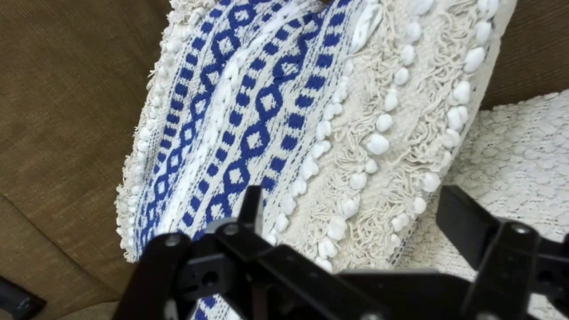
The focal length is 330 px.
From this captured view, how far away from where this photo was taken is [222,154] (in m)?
0.354

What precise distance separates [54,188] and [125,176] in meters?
0.132

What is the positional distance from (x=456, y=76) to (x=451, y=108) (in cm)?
2.2

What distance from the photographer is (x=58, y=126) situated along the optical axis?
490 millimetres

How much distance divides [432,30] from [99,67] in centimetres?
44.6

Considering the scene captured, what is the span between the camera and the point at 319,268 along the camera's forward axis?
0.088m

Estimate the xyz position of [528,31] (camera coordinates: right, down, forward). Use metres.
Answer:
(0.213, -0.114, 0.288)

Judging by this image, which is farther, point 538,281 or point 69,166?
point 69,166

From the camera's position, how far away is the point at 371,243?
0.804ft

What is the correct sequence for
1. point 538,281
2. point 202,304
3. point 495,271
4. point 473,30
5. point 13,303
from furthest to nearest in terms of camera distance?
point 13,303
point 202,304
point 473,30
point 538,281
point 495,271

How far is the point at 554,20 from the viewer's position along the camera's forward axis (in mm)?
282

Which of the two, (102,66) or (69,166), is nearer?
(102,66)

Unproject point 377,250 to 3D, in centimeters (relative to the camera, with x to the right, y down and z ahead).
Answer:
(6.8, 6.7, 24.5)

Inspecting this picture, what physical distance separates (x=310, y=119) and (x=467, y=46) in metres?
0.130

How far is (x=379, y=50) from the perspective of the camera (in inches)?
10.26

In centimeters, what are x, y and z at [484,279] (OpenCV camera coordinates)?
(5.0, 3.0, 8.2)

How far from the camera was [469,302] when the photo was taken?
0.073m

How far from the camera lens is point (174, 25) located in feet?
1.406

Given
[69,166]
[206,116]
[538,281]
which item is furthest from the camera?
[69,166]

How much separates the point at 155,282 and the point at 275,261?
0.109ft

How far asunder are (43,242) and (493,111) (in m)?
0.679

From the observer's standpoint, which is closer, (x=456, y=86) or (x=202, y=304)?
(x=456, y=86)

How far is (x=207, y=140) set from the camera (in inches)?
14.91
